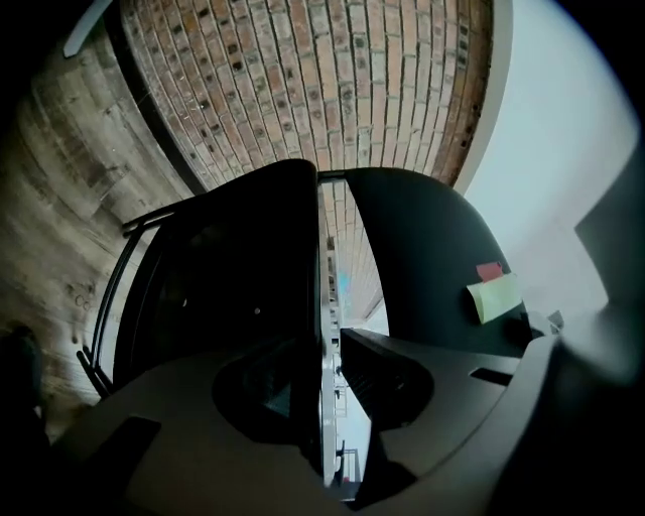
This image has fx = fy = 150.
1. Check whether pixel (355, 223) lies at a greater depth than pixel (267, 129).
Yes.
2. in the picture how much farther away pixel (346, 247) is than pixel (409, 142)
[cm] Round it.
Approx. 63cm.
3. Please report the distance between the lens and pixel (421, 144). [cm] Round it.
Approx. 51cm.
